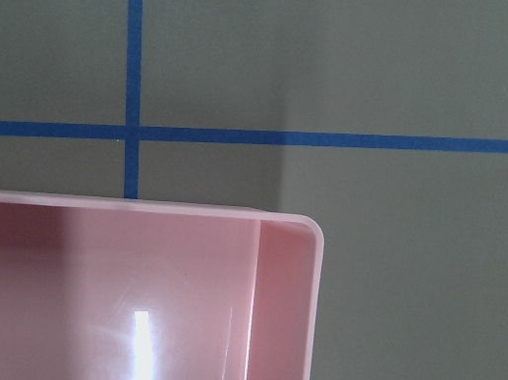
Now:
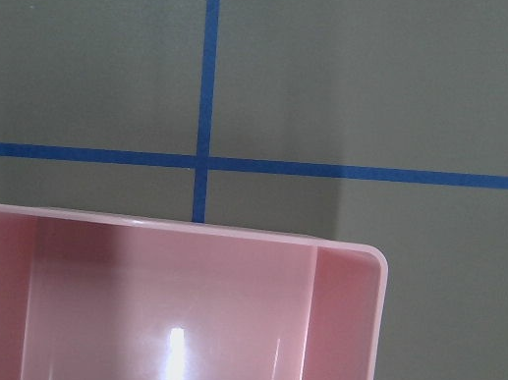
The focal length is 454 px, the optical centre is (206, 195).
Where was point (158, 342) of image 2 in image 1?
[99, 329]
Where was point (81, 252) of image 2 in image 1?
[3, 236]
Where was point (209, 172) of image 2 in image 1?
[141, 143]
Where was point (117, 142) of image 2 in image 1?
[37, 113]
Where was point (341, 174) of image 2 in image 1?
[284, 141]
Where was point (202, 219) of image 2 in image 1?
[136, 195]
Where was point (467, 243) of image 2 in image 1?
[416, 209]
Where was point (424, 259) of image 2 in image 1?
[373, 228]
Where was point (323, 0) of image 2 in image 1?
out of view
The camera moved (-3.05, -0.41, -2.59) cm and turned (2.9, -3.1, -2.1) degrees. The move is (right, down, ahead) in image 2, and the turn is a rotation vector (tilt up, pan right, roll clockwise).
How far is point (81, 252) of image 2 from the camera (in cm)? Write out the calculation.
Match in image 1: (3, 236)
Lens distortion: small
Corrected for the turn = (3, 236) rotated by (-2.9, 3.1, 2.1) degrees = (29, 251)
Disparity in x = 29 - 81 = -52 px
Pixels from centre = 29 - 206 = -177 px
Depth = (focal length * move right - pixels from centre * move ahead) / disparity = (454 * (-3.05) - (-177) * (-2.59)) / (-52) = (-1384.7 - 458.43) / (-52) = -1843.13 / (-52) = 35.4 cm
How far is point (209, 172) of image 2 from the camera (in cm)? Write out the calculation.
Match in image 1: (141, 143)
Lens distortion: small
Corrected for the turn = (141, 143) rotated by (-2.9, 3.1, 2.1) degrees = (168, 165)
Disparity in x = 168 - 209 = -41 px
Pixels from centre = 168 - 206 = -38 px
Depth = (focal length * move right - pixels from centre * move ahead) / disparity = (454 * (-3.05) - (-38) * (-2.59)) / (-41) = (-1384.7 - 98.42) / (-41) = -1483.12 / (-41) = 36.2 cm
